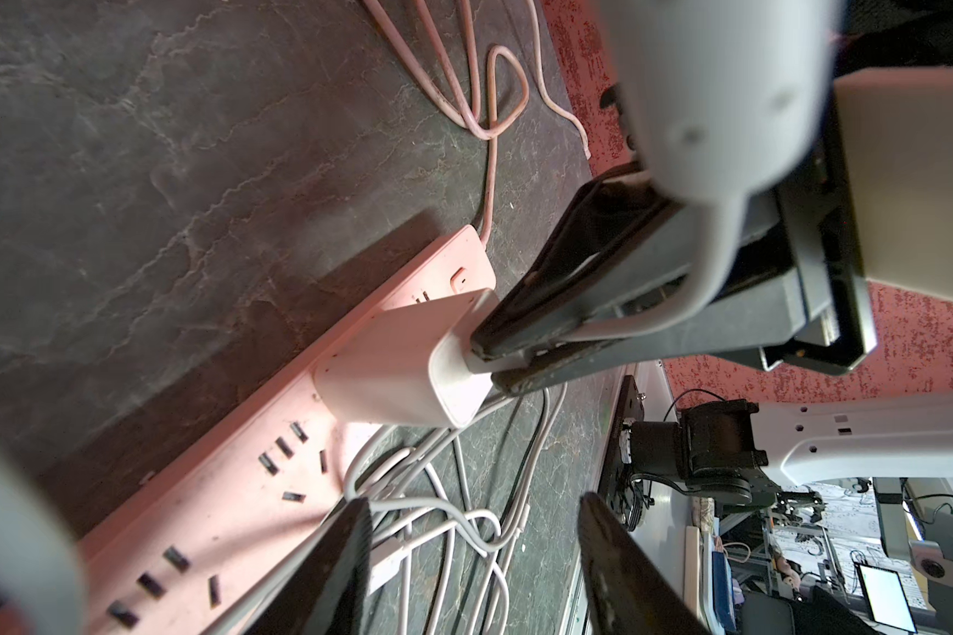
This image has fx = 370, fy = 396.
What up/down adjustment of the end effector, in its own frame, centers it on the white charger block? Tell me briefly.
I'd say 0.021 m up.
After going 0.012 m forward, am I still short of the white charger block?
Yes
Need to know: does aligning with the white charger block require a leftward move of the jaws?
Yes
